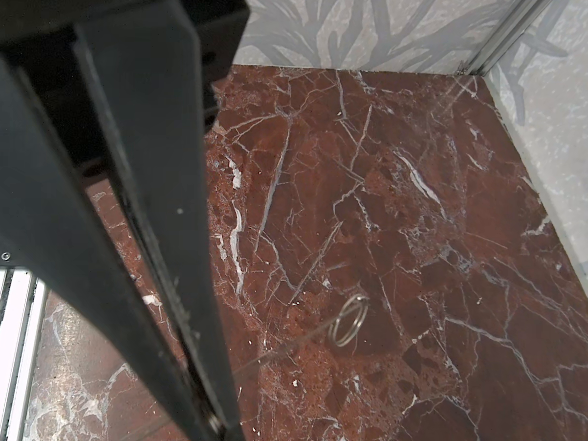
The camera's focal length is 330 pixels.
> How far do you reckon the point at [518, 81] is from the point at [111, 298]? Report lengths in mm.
803 millimetres or so.
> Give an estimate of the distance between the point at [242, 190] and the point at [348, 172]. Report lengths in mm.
167 millimetres or so.
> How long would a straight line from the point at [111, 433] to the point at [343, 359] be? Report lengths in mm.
About 268 millimetres, straight-line.
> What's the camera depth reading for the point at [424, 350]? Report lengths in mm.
The point at [424, 350] sits about 440 millimetres away.
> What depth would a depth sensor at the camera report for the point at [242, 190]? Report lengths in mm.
Depth: 471 millimetres.
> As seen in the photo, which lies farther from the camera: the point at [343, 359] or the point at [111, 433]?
The point at [343, 359] is farther.
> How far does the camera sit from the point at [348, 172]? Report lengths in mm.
That's 537 millimetres.
